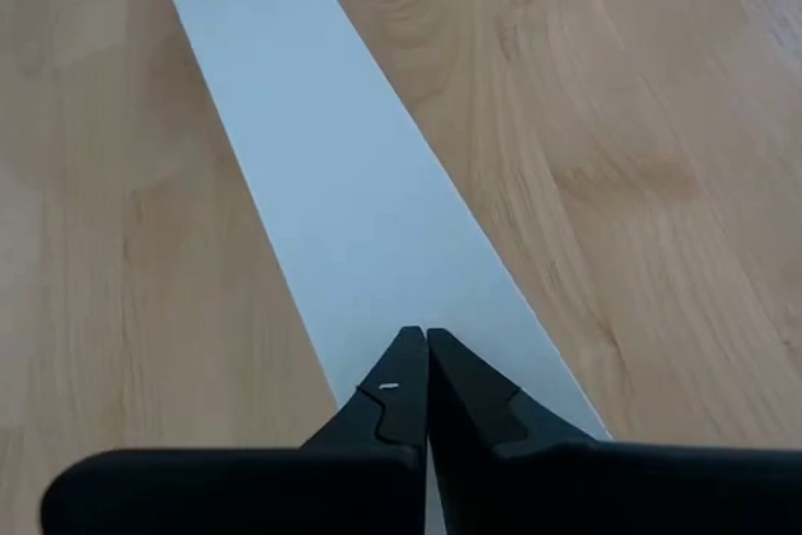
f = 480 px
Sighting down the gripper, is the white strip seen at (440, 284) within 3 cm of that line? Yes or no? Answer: Yes
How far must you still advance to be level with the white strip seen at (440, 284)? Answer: 0.9 cm or so.
